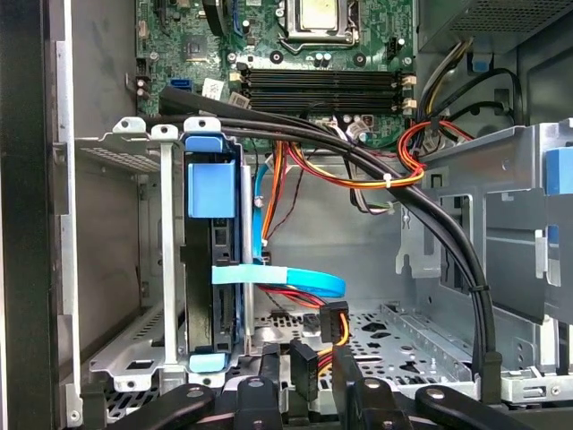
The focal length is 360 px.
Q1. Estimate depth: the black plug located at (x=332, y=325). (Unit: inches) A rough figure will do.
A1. 7 in.

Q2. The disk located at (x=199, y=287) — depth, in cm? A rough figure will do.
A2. Roughly 17 cm.

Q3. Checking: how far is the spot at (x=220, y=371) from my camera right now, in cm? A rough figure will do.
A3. Close to 17 cm.

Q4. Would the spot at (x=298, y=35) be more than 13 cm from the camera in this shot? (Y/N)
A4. Y

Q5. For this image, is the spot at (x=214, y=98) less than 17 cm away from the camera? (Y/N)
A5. N

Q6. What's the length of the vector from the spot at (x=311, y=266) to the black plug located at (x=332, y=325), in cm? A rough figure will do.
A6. Around 14 cm.

